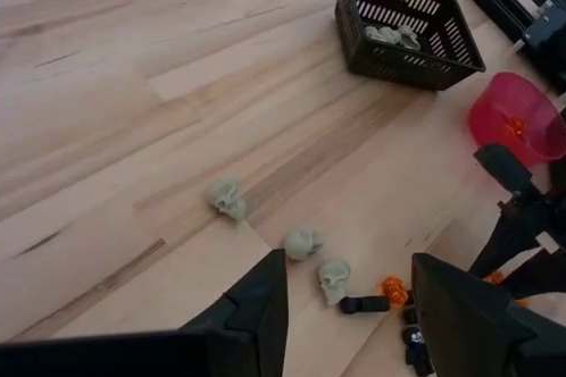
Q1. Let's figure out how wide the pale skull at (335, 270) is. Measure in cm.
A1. 2.2 cm

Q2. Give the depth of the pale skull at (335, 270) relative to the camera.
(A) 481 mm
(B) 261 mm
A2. (B) 261 mm

